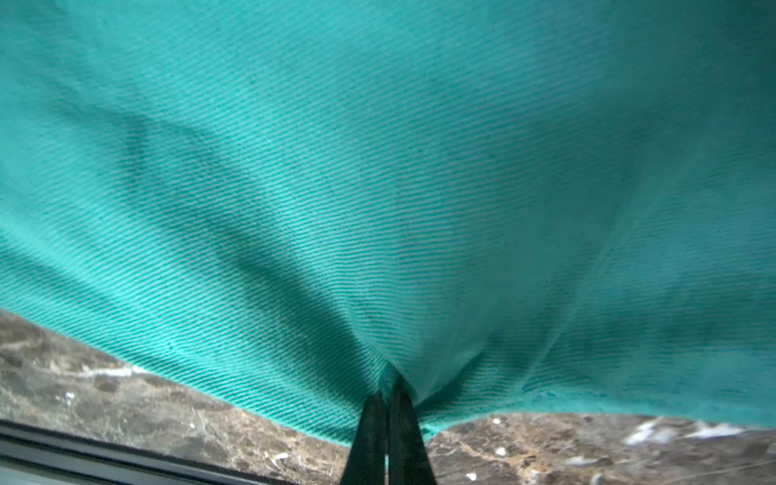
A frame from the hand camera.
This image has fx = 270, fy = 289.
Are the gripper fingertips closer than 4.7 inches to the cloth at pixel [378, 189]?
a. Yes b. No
a
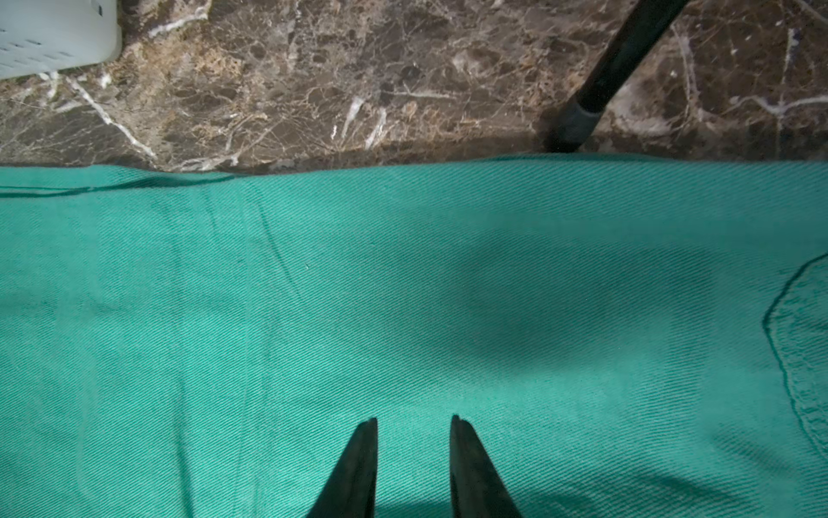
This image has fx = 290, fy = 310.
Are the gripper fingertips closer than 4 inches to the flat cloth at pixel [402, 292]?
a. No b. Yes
b
